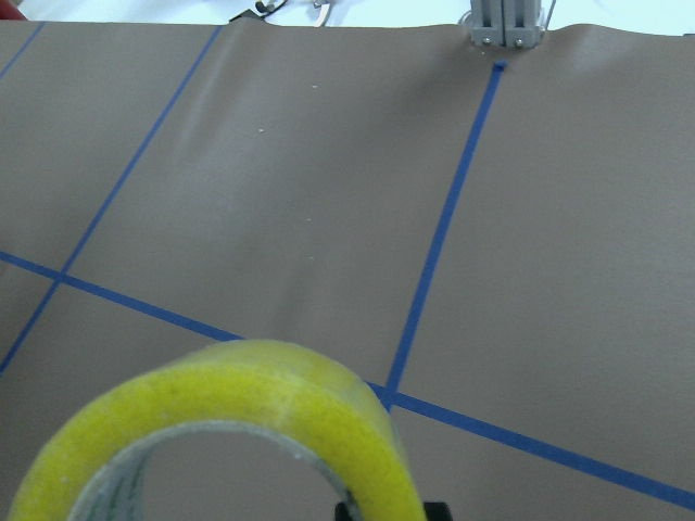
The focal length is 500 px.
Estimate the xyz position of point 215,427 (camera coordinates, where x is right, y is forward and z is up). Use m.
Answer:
(-0.027, 0.102, -0.034)

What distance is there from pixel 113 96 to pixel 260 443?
53.1cm

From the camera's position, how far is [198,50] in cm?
67.4

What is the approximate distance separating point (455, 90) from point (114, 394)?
47.8 centimetres

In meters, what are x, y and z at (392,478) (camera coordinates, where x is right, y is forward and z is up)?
(0.009, 0.103, -0.045)

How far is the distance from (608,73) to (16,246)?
0.67 meters

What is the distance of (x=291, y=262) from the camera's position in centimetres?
46.9

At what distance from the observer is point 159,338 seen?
0.47m

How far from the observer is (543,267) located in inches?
15.57

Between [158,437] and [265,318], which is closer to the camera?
[158,437]

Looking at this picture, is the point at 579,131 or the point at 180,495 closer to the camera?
the point at 180,495

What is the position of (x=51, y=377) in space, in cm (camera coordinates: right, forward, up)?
(-29.0, 48.9, -11.6)

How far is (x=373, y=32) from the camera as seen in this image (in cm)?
58.7

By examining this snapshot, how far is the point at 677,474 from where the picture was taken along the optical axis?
1.015ft

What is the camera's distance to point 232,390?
101 millimetres

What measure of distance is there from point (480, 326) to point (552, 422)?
84 mm

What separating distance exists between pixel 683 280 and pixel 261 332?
33.3 cm

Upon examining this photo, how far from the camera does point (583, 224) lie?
403mm

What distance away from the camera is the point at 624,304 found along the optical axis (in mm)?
365

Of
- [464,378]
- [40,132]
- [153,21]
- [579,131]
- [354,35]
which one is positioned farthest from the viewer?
[153,21]

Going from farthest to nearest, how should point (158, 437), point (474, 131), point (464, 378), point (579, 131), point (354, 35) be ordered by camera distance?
point (354, 35), point (474, 131), point (579, 131), point (464, 378), point (158, 437)

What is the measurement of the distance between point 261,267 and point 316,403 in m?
0.38
